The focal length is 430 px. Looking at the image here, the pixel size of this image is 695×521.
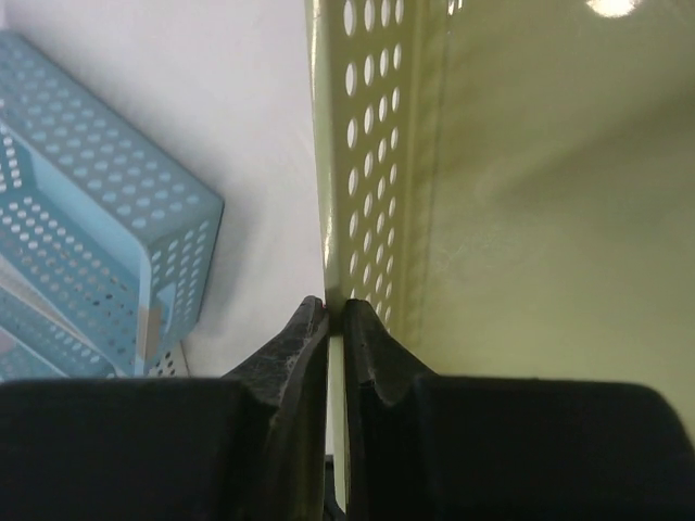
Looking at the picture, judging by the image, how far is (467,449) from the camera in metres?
0.031

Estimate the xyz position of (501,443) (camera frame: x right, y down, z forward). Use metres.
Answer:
(0.012, 0.014, 0.032)

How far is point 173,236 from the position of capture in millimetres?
298

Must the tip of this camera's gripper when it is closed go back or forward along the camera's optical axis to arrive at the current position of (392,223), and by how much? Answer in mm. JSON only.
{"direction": "forward", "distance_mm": 52}

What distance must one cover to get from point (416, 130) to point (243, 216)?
0.555 ft

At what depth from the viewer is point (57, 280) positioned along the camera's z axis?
17.71 inches

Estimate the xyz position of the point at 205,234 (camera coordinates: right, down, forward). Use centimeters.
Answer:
(-11.1, -1.8, 33.9)

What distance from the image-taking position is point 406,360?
0.090 metres

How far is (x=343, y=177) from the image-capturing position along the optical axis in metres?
0.139

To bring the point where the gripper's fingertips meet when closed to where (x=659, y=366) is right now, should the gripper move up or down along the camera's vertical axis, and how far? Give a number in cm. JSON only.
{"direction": "down", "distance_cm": 3.5}

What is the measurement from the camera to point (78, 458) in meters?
0.030

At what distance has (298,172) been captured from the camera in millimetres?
278

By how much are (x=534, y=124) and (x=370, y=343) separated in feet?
0.454

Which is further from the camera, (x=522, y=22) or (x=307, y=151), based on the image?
(x=307, y=151)

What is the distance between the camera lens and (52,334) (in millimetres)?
447

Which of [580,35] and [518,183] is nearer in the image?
[580,35]

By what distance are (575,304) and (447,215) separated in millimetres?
78

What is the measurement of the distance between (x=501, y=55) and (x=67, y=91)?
0.341 meters

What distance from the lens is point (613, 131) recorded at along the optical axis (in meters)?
0.172

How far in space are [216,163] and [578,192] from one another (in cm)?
24.0

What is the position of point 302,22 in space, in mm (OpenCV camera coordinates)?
(-23, -126, 227)

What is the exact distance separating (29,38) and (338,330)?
41.8 cm

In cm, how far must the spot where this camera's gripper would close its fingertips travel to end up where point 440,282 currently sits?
11.1

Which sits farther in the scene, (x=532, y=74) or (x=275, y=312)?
(x=275, y=312)

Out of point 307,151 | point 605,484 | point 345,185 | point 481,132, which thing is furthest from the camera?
point 307,151

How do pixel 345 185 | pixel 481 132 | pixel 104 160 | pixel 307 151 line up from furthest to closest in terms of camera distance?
pixel 104 160, pixel 307 151, pixel 481 132, pixel 345 185

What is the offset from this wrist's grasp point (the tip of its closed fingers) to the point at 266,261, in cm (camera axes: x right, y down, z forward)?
(-5.9, -1.6, 18.9)
